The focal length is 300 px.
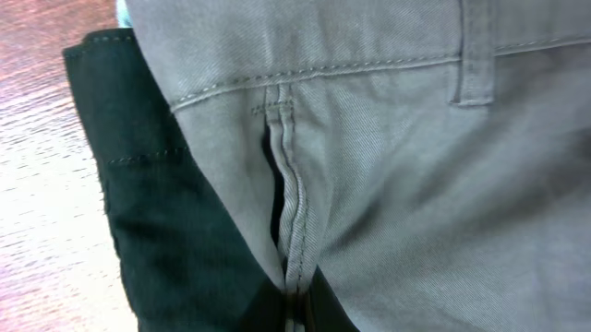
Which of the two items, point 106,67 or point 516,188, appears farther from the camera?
point 516,188

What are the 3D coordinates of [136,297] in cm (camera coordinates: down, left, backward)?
(4.2, 4.9, -9.4)

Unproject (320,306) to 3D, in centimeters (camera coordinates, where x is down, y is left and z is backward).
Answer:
(3.0, -0.6, -6.3)

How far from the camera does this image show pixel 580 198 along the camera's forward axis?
13.2 cm

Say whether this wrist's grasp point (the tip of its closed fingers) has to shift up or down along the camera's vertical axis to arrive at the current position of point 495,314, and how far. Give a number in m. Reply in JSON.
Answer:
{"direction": "down", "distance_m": 0.036}

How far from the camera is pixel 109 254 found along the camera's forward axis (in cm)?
11.9

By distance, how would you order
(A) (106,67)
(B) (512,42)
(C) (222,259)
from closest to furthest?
(A) (106,67), (C) (222,259), (B) (512,42)

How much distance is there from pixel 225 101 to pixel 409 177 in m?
0.078

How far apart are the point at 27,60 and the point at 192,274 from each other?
0.322 ft

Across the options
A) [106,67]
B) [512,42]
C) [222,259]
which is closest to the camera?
[106,67]

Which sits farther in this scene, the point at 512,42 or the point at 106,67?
the point at 512,42

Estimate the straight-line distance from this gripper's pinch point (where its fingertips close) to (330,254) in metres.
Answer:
0.026

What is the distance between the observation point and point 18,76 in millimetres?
108

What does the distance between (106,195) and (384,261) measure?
10.3cm

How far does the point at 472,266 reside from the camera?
0.132 m

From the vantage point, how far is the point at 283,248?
3.43 inches

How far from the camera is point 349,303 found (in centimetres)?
12.1

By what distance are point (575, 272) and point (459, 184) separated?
74 millimetres

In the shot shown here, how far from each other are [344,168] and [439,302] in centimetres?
7.9

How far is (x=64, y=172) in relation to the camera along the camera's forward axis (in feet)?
0.374

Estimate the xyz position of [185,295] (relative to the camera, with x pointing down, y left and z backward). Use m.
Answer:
(0.042, 0.035, -0.096)

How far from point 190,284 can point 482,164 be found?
0.404 ft

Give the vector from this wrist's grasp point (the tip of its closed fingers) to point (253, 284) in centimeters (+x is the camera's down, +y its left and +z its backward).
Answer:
(0.5, 1.3, -0.5)

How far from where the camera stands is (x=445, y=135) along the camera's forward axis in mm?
121

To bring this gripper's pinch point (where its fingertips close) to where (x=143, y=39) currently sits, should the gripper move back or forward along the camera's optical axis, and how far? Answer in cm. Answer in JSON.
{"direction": "back", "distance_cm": 1.9}

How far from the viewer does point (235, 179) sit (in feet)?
0.290

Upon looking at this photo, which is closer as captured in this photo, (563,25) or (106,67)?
(106,67)
